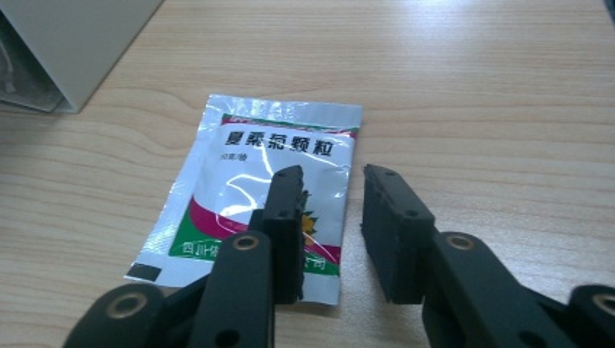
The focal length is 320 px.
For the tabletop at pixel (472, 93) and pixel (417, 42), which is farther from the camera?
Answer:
pixel (417, 42)
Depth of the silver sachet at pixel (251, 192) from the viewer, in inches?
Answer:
4.3
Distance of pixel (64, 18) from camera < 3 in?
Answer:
Nope.
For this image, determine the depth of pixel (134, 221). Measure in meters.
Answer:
0.129
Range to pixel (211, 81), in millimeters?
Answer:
166
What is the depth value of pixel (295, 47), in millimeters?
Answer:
170
